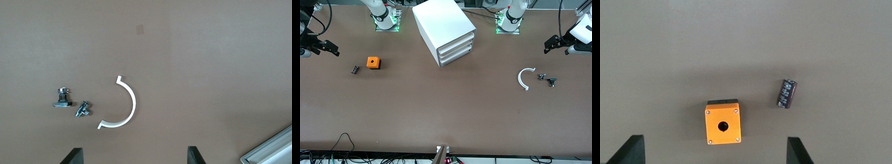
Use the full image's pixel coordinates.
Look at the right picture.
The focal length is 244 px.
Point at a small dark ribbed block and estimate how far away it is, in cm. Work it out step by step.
Location: (786, 93)
Opposite edges: (782, 107), (790, 79)
Size in the image = √((790 - 782)² + (107 - 79)²) = 29 px
True size ≈ 6.5 cm
Distance from the camera = focal length · true size / size in the image = 244 · 6.5 / 29 = 54.7 cm
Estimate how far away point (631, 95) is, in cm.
56.0
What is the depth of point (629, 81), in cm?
55.5
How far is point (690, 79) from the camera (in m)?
0.56
